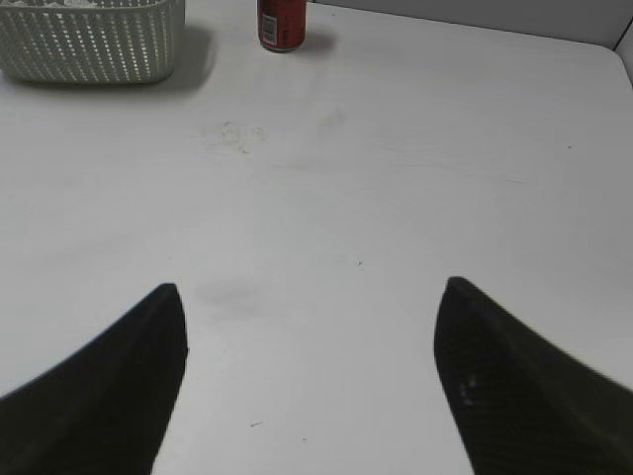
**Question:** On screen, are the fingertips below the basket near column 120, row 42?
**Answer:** Yes.

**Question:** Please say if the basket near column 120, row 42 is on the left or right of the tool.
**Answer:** Going by the photo, left.

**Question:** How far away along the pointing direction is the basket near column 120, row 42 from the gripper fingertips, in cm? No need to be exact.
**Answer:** 39cm in the pointing direction.

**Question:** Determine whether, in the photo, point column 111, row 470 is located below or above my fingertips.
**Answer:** In the photo, point column 111, row 470 is below the fingertips.

